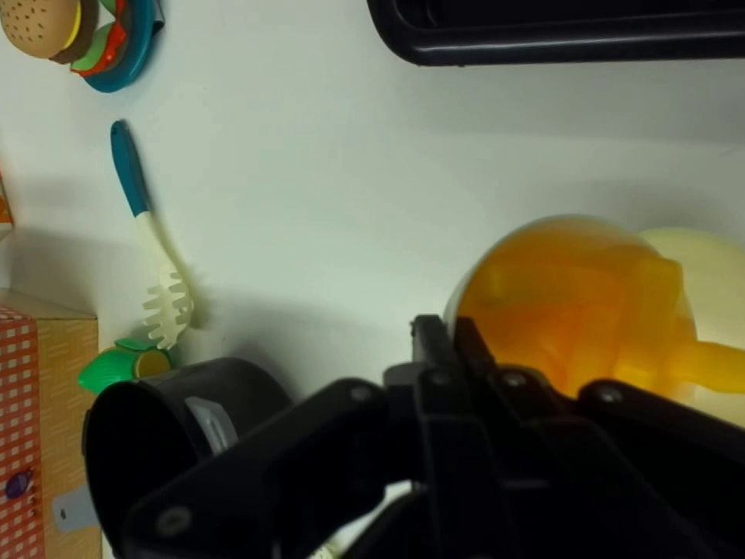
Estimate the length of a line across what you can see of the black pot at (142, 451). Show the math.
Actual size ≈ 11.8 cm
Opposite edges: (90, 492), (239, 359)
Size in pixels = sqrt((239 - 90)^2 + (492 - 359)^2) = 200 px
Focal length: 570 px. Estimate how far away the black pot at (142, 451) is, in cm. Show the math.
Depth = focal length * actual size / size in pixels = 570 * 11.8 / 200 = 33.6 cm
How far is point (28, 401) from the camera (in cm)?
40.5
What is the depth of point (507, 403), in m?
0.119
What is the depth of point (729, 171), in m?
0.212
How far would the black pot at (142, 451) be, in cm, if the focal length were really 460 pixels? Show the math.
Depth = focal length * actual size / size in pixels = 460 * 11.8 / 200 = 27.1 cm
